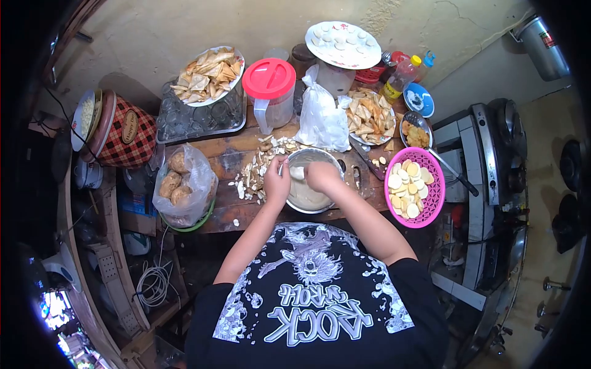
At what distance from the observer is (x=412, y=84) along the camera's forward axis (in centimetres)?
60.5

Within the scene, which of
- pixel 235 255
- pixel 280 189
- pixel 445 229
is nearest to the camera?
pixel 235 255

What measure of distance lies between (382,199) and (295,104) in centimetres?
44.5

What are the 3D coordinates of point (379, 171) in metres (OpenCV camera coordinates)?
(0.263, -0.047, 0.615)

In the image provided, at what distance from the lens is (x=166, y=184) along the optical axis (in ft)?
1.58

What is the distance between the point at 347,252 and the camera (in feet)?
0.96

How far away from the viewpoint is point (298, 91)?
0.58 m

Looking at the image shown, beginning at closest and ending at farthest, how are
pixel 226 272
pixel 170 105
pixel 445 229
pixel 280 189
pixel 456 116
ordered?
pixel 226 272, pixel 280 189, pixel 170 105, pixel 456 116, pixel 445 229

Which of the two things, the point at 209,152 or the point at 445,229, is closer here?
the point at 209,152

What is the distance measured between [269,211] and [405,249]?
0.32m

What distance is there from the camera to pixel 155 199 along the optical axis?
0.43 m

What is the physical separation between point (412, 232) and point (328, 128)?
143.0 centimetres

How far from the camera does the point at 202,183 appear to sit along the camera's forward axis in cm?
44.3

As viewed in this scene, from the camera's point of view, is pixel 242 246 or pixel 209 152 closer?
pixel 242 246

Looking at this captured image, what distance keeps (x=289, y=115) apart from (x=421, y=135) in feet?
1.52

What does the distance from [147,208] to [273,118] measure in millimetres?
1126

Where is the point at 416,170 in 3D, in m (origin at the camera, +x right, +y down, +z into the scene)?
(0.413, -0.054, 0.603)

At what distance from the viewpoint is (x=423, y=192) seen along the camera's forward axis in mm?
613

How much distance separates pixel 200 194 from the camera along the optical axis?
0.43 metres

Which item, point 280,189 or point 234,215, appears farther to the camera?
point 234,215

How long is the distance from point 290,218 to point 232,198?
0.20m

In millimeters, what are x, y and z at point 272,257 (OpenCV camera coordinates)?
(-50, 116, 288)

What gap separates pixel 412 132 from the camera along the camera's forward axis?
0.56m
